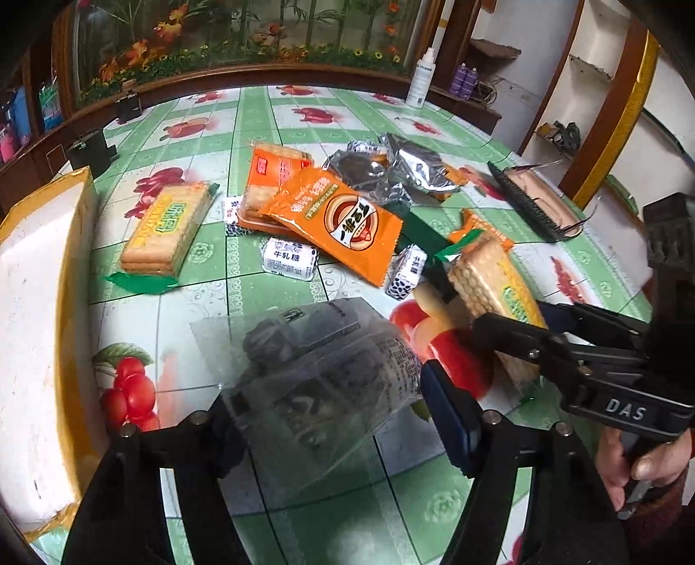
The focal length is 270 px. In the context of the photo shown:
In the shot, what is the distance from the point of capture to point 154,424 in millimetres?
100

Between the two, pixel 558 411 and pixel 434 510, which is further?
pixel 558 411

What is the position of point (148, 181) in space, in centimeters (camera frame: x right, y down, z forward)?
(-21.0, -11.8, 20.9)

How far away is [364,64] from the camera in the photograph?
985 millimetres

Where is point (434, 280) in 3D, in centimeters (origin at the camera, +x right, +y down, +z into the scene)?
(6.5, -0.9, 18.8)

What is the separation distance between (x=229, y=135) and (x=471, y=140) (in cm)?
45.9

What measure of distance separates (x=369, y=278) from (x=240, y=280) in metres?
0.083

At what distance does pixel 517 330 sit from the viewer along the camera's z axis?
0.115 meters

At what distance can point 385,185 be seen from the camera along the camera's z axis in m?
0.216

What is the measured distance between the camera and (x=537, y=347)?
0.104 metres

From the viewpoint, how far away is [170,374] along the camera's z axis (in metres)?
0.118

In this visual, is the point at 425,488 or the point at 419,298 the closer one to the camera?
the point at 425,488

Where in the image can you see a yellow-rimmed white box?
(39, 304)

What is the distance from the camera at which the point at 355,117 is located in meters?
0.387

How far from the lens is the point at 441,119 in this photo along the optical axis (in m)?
0.507

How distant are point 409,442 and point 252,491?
8.3 cm

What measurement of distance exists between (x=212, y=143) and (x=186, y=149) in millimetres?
34

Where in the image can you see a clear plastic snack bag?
(312, 365)

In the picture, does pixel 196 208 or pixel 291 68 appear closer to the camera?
pixel 196 208
